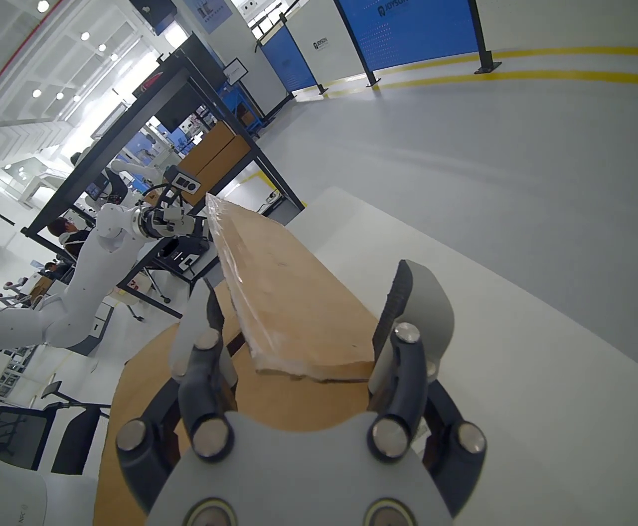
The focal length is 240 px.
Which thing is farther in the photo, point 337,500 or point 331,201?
point 331,201

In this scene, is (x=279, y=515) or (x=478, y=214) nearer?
(x=279, y=515)

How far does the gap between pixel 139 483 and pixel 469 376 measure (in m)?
0.309

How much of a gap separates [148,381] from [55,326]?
0.454 metres

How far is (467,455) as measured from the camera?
60 mm

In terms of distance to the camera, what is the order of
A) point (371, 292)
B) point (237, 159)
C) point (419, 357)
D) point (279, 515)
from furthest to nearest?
point (237, 159) → point (371, 292) → point (419, 357) → point (279, 515)

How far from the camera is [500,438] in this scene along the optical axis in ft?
0.703

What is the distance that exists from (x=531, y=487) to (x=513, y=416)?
0.058 meters

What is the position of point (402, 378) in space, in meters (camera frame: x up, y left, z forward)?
(-0.032, -0.027, 0.066)

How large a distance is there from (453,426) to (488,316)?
275 mm

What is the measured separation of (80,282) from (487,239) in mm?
1310

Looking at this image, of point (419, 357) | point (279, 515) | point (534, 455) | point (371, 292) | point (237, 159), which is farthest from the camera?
point (237, 159)

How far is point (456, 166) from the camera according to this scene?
119.5cm

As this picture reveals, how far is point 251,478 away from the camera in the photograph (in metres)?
0.050

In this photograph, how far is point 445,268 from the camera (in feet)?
1.111

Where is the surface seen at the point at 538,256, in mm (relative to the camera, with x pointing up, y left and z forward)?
(26, -813, 772)

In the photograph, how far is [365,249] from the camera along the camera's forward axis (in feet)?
1.495

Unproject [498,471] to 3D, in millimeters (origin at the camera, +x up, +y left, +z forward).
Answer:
(-192, -180, 202)

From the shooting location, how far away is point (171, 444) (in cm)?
7.0

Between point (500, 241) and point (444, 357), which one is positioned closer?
point (444, 357)

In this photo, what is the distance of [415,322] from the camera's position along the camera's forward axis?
81 mm

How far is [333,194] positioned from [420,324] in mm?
605

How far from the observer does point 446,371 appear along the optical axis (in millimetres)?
274
